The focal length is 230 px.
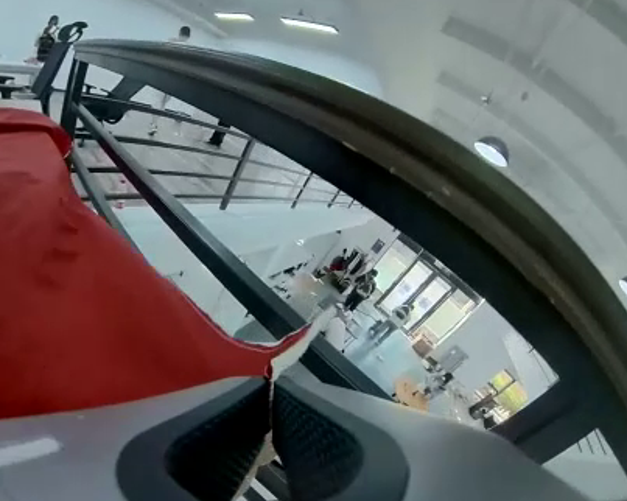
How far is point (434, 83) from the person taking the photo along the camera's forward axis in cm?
419.5

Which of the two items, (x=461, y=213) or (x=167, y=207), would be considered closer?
(x=461, y=213)

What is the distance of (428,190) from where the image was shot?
0.534ft

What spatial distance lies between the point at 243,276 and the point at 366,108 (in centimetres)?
20.7

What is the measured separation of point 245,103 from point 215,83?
0.177ft

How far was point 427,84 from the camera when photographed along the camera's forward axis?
4.013 m

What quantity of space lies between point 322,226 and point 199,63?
388.3 cm

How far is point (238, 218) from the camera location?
6.791 feet

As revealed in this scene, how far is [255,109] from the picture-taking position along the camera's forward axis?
0.212 metres

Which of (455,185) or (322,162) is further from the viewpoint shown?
(322,162)

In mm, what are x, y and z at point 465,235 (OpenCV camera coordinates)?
(111, -11, 161)

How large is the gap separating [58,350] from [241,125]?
0.905 feet

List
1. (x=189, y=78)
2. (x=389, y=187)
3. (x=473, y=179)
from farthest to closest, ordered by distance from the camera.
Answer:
(x=189, y=78) → (x=389, y=187) → (x=473, y=179)

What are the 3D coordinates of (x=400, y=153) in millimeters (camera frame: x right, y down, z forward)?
(64, -70, 164)

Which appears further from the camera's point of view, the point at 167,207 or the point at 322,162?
the point at 167,207

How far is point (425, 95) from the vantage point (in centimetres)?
427.7

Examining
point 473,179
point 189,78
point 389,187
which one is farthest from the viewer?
point 189,78

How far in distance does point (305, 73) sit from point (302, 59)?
6158 millimetres

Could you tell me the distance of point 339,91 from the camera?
0.174 m

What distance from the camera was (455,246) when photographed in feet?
0.554

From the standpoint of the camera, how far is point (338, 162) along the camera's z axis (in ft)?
0.634

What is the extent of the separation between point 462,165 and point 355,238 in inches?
314.95

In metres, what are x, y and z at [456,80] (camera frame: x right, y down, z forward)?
(2.802, -3.184, 3.705)
